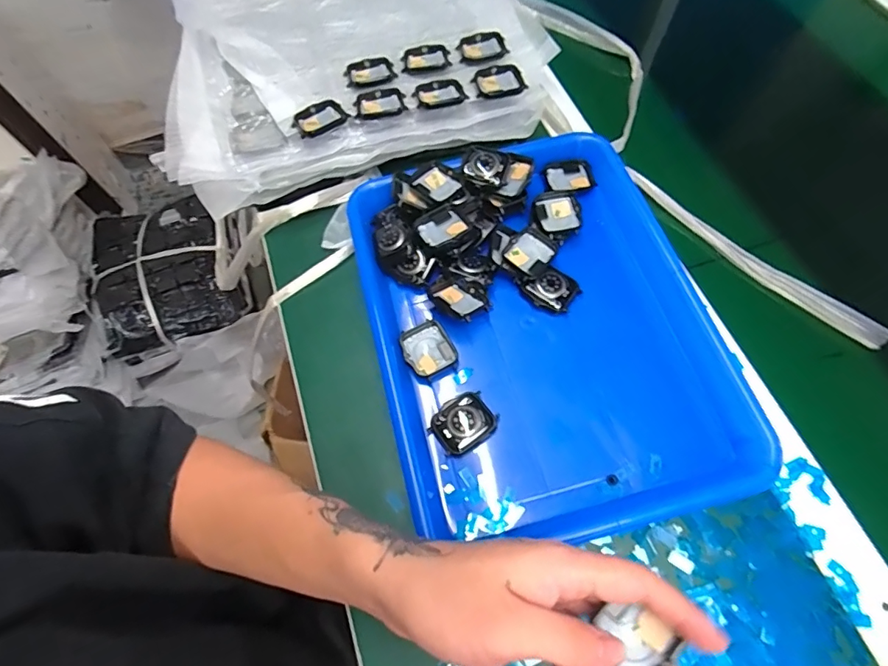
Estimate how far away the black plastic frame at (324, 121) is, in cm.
44.4
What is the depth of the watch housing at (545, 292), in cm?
39.9
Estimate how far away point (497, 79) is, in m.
0.450
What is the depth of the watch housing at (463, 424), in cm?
36.1
